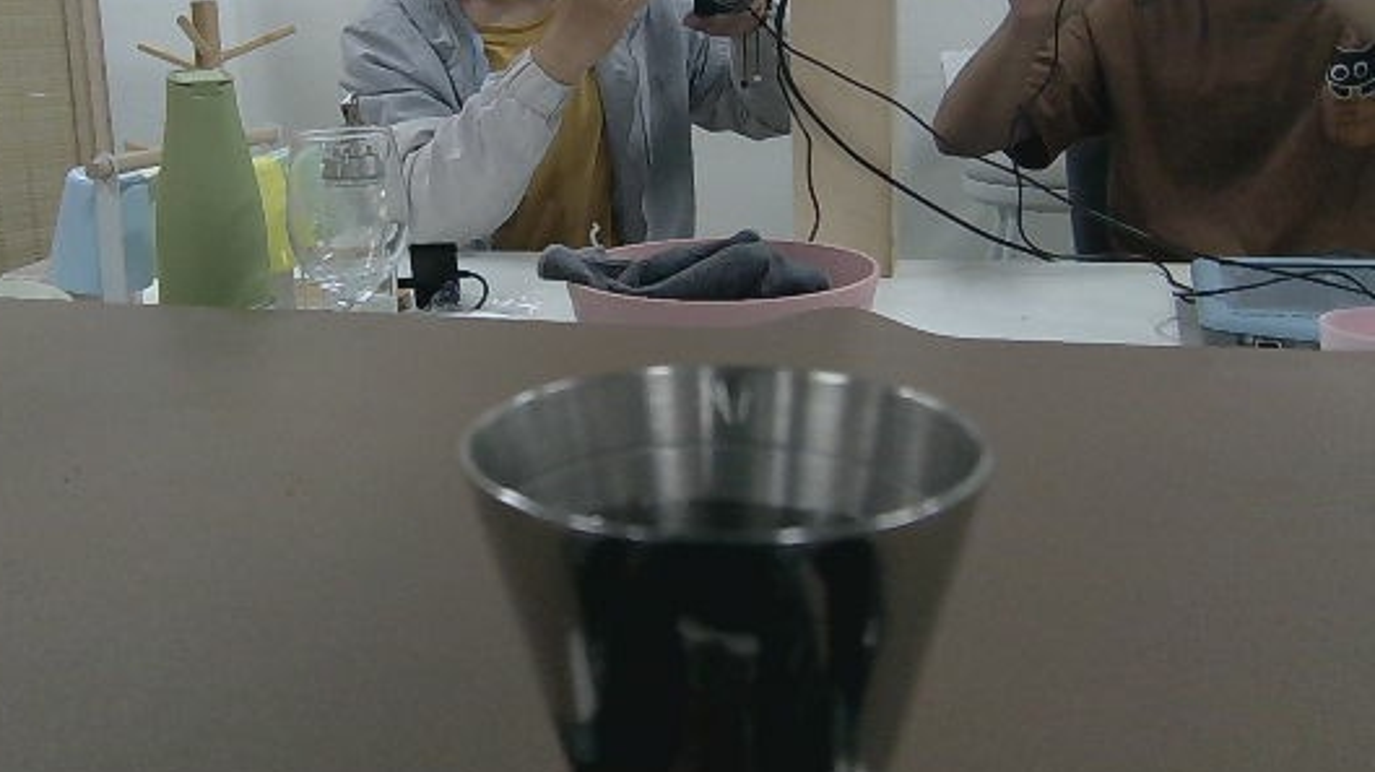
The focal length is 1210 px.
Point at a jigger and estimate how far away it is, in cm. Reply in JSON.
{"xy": [726, 541], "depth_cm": 8.8}
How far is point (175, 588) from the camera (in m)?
0.34
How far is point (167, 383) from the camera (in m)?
0.54
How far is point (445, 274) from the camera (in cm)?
107.6
